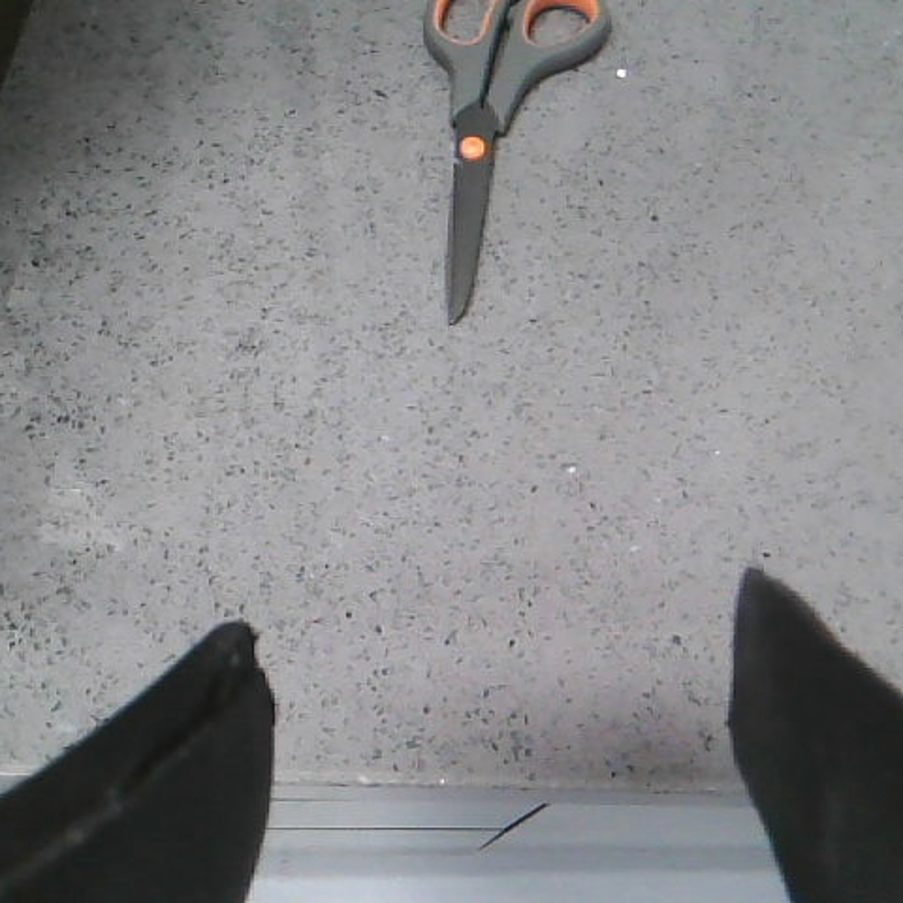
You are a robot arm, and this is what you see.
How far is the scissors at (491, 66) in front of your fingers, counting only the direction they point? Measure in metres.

Approx. 0.325 metres.

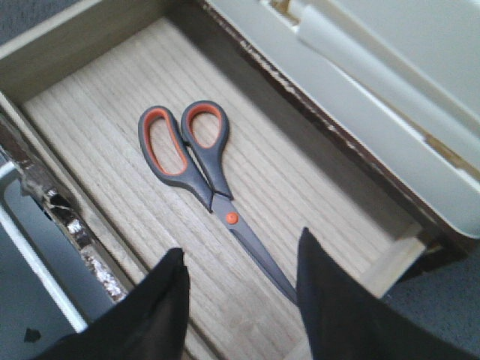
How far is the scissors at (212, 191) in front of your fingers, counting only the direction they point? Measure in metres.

Approx. 0.172 metres.

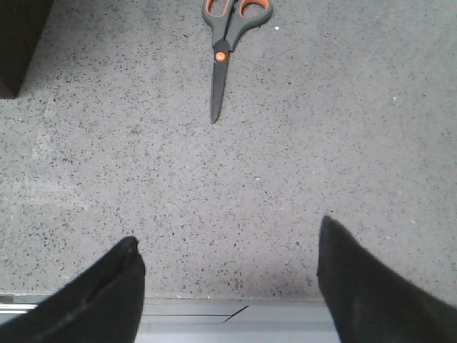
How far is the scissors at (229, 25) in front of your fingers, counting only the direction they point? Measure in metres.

Approx. 0.328 metres.

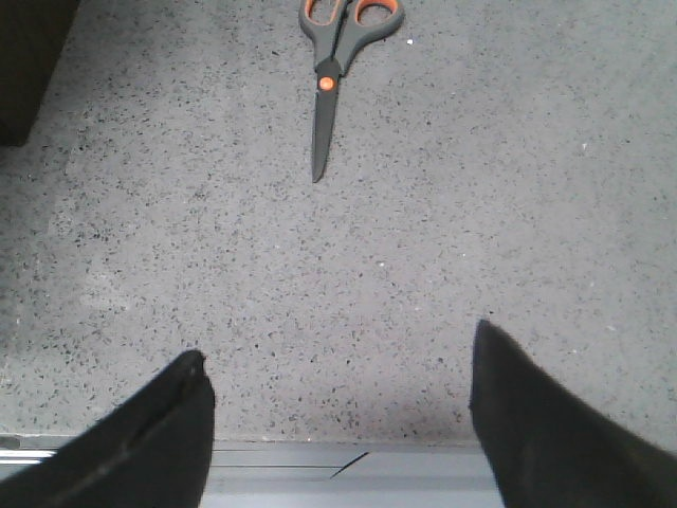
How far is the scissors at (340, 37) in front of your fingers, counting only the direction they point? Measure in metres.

Approx. 0.327 metres.

